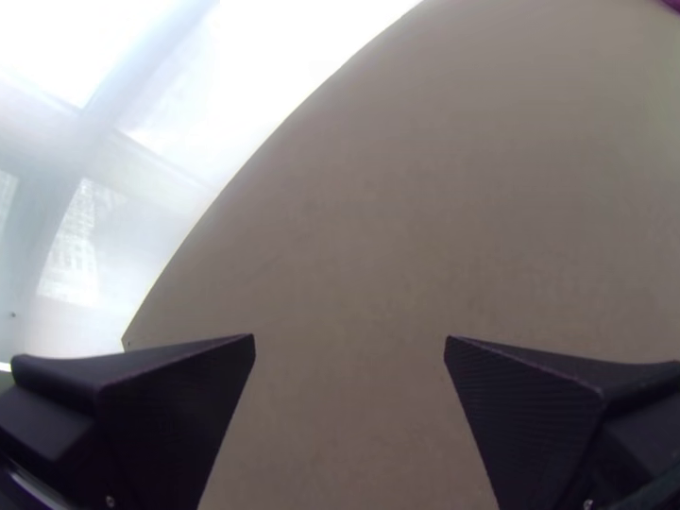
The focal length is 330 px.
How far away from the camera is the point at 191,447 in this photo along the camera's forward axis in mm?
65

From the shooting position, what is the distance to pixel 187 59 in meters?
0.362

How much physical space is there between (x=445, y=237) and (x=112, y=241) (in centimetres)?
54.1

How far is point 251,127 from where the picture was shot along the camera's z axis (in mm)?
489

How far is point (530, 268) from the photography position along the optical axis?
221mm

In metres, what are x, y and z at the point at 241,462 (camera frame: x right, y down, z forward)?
(-0.108, 0.222, 0.287)

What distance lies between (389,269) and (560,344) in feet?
0.507

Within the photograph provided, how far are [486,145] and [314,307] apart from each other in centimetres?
21.7

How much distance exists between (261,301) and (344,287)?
3.73 inches

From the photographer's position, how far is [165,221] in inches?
20.40

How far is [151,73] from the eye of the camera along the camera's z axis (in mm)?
346

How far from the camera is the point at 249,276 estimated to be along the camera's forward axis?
1.125 ft

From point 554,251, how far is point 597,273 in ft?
0.134

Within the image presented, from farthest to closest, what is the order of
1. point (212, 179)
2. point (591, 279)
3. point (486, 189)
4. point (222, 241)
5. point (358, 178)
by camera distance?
point (212, 179) → point (222, 241) → point (358, 178) → point (486, 189) → point (591, 279)

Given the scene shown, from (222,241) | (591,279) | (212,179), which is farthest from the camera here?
(212,179)

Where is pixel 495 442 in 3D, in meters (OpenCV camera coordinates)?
(0.042, 0.051, 0.071)

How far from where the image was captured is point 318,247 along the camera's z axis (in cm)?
31.2

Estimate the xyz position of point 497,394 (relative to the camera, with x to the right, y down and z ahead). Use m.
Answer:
(0.041, 0.036, 0.073)

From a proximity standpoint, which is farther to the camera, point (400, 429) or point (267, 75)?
point (267, 75)

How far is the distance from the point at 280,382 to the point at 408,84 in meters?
0.337

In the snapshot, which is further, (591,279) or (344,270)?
(344,270)

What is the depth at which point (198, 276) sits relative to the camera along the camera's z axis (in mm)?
384

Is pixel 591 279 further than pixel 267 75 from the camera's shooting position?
No
